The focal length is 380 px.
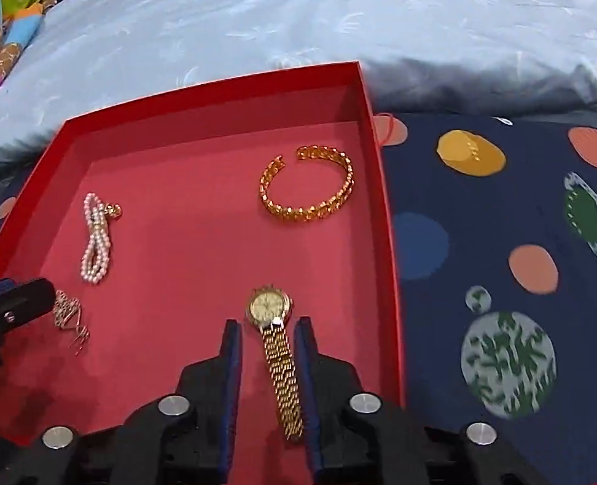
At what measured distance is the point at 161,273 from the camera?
21.6 centimetres

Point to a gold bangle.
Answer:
(308, 192)

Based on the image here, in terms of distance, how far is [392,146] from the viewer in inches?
9.66

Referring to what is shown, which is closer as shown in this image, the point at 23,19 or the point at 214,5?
the point at 214,5

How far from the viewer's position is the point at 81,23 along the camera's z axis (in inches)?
19.00

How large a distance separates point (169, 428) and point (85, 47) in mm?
501

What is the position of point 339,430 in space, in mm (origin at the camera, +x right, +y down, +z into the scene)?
(9, 38, 71)

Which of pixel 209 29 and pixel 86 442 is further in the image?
pixel 209 29

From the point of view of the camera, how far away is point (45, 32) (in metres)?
0.530

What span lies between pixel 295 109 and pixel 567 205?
19.6cm

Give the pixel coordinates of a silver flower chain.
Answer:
(67,315)

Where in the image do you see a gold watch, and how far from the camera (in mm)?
(280, 354), 171 mm

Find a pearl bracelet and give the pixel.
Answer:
(97, 238)

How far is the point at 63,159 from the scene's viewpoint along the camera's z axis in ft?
0.862

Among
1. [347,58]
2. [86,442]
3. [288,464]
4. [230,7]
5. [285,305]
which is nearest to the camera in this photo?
[86,442]

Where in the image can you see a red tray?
(384, 256)

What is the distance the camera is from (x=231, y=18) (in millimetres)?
341

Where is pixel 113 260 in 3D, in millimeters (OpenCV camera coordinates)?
(-120, 12, 228)

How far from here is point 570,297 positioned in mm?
164

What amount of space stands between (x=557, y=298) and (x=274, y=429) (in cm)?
15.6

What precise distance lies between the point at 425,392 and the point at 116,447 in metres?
0.132

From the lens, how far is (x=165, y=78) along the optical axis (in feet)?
0.941

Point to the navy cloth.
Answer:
[541, 256]
